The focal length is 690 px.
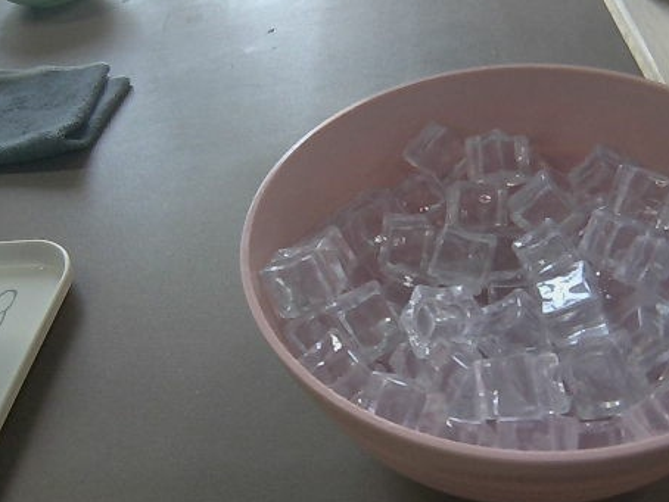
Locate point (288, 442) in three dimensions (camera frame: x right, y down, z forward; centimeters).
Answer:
(-2.0, 8.4, 30.0)

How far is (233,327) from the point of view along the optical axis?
1.158 ft

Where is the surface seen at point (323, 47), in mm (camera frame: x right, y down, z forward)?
(-9, -163, 555)

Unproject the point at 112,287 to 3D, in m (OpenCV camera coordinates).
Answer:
(-0.125, 0.021, 0.389)

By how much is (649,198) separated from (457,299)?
0.09 meters

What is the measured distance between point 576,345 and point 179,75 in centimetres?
41.7

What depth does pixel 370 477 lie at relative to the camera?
28.1 centimetres

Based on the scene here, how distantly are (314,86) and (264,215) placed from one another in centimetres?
26.9

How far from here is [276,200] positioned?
0.28 meters

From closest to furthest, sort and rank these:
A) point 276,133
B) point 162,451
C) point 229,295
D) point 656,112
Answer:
1. point 656,112
2. point 162,451
3. point 229,295
4. point 276,133

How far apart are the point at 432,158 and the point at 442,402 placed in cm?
13.3

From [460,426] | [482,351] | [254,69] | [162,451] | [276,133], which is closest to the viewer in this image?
[460,426]

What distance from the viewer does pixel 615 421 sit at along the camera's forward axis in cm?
22.1

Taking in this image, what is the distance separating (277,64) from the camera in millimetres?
547

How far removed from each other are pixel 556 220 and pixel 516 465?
0.14m

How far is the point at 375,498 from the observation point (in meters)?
0.28

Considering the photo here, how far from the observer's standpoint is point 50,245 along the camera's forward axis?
0.40 meters

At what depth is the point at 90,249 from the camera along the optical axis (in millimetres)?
416

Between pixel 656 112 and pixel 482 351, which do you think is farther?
pixel 656 112

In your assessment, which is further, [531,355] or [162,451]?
[162,451]

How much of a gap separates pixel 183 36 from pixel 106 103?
0.12 metres

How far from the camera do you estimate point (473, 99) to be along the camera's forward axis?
319mm

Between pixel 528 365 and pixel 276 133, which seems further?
pixel 276 133
